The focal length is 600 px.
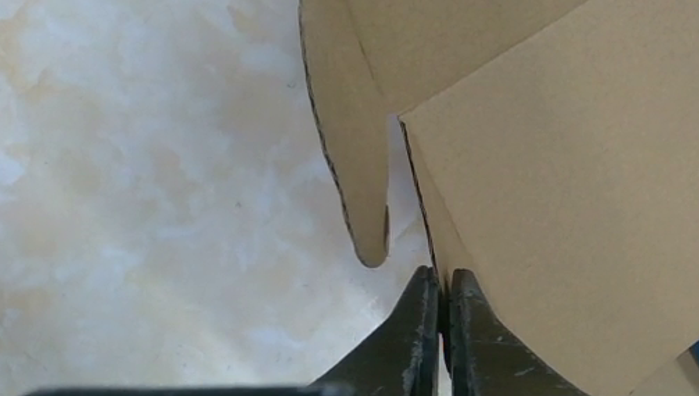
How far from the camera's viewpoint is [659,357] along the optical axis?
25.2 centimetres

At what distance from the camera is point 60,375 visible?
0.978ft

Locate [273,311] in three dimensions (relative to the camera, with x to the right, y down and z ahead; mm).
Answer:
(-36, 56, 304)

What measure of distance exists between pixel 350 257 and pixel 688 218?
0.159m

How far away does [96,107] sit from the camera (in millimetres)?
296

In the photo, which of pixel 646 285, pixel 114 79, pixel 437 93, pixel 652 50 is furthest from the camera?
pixel 114 79

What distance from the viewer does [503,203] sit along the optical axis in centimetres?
20.1

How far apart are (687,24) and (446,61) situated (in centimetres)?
9.8

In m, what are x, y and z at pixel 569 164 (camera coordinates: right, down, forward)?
(0.077, -0.012, 0.203)

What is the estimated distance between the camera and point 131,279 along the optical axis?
299 mm

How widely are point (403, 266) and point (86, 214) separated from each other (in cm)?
15.0

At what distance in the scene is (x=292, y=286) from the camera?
0.304 metres

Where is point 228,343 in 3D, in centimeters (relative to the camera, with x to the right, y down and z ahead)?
(-5.7, 7.1, 30.3)

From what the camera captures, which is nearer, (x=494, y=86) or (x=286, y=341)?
(x=494, y=86)

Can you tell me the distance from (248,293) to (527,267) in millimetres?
145

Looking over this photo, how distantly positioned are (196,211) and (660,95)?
0.212 m

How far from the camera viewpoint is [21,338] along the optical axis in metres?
0.297

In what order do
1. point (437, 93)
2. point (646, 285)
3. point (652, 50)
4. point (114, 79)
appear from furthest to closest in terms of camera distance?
point (114, 79), point (646, 285), point (652, 50), point (437, 93)

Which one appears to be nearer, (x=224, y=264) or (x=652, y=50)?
(x=652, y=50)

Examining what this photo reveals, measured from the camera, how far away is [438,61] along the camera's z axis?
0.165 meters

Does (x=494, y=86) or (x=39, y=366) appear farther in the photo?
(x=39, y=366)

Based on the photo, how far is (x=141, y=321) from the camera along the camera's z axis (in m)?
0.300

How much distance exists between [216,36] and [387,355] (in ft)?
0.786
